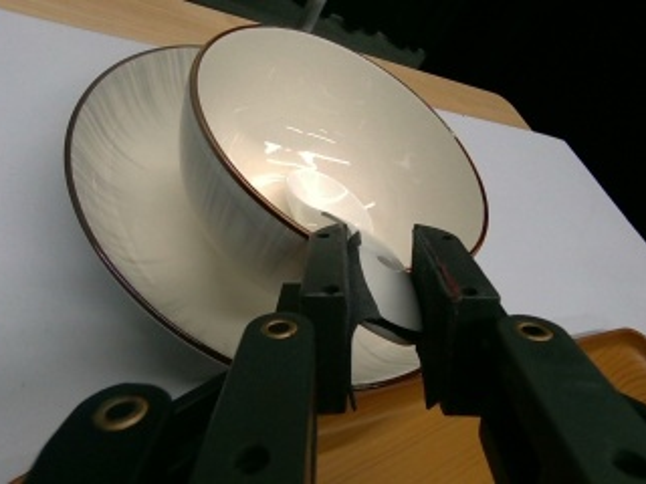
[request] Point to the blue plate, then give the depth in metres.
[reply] I can't see the blue plate here.
[request] How distant is the spot at (424, 236) from the spot at (120, 53)?
[reply] 0.212 m
[request] Point to the saucer.
[reply] (126, 190)
